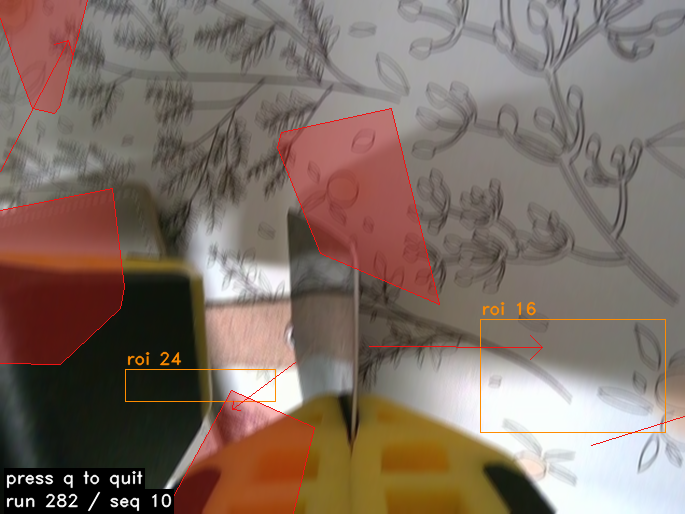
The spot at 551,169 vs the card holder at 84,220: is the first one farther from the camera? No
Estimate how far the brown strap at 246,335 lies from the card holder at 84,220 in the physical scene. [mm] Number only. 68
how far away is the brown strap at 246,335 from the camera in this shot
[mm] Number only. 137
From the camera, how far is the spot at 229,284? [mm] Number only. 136
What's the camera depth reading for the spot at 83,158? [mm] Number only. 148
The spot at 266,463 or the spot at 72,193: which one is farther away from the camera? spot at 72,193
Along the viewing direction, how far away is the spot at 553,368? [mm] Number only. 103
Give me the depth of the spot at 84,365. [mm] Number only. 62
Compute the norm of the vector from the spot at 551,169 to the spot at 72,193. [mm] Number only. 158
